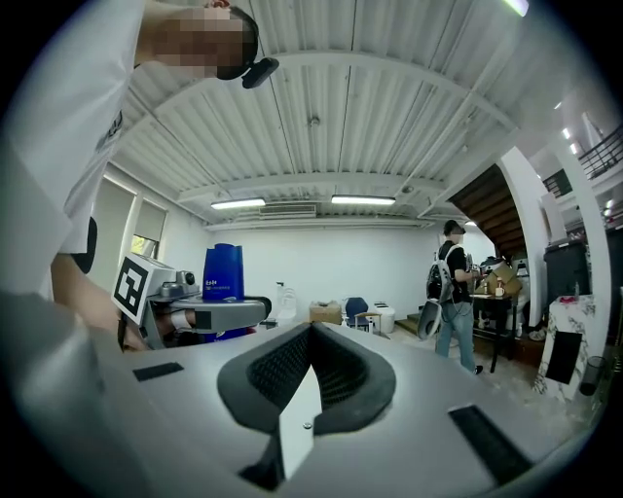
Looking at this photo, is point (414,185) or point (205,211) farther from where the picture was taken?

point (205,211)

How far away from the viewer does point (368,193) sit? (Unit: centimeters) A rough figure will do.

277

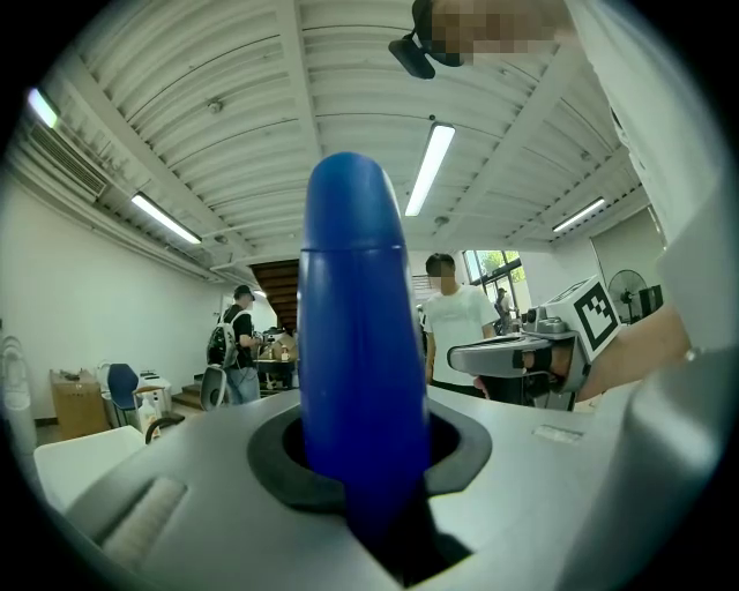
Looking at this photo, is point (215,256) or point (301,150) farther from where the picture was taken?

point (215,256)

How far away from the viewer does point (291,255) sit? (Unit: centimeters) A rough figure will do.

295

